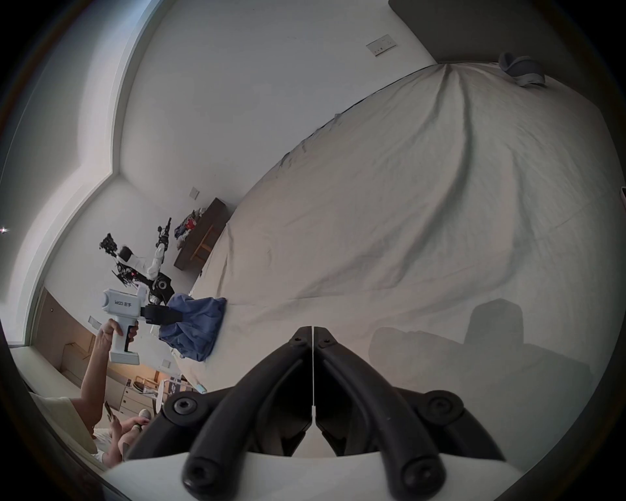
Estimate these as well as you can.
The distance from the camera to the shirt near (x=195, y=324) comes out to 16 inches.
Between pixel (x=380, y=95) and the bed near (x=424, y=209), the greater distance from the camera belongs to pixel (x=380, y=95).
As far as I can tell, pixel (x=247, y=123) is 46 inches from the camera.
